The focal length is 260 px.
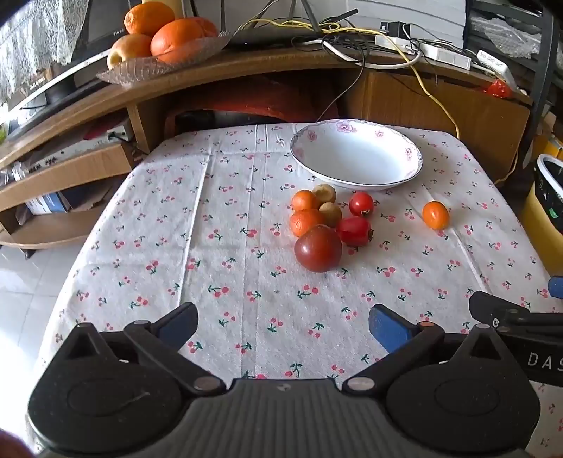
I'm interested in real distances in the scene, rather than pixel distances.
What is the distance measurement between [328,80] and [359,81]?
0.166m

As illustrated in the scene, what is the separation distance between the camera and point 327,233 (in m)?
0.222

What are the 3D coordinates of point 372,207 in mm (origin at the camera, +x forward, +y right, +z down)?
(274, 98, -40)

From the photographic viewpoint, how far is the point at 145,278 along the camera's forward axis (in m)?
0.234

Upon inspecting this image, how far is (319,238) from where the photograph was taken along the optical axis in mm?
218

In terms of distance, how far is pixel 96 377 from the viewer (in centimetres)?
5.1

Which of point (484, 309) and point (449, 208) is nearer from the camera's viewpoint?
point (484, 309)

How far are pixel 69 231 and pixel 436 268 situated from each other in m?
0.750

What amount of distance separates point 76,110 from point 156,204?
261 mm

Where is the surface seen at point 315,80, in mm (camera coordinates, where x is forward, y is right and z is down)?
(544, 79, -397)

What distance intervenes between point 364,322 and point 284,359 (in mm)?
73

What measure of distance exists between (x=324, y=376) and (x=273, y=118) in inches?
16.36

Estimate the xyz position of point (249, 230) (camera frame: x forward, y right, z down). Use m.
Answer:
(0.278, -0.036, -0.015)

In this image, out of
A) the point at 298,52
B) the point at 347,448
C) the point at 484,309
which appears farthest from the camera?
the point at 298,52

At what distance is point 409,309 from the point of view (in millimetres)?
207

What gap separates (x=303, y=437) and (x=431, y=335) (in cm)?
6.2

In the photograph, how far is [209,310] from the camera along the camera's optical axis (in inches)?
8.45

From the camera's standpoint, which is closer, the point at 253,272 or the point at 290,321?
the point at 290,321

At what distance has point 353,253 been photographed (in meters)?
0.252

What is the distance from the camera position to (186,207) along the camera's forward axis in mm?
305

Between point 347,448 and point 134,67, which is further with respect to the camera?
point 134,67

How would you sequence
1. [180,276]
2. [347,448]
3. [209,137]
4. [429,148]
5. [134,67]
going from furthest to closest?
[209,137] > [429,148] > [134,67] > [180,276] > [347,448]

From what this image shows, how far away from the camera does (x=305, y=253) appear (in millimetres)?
220
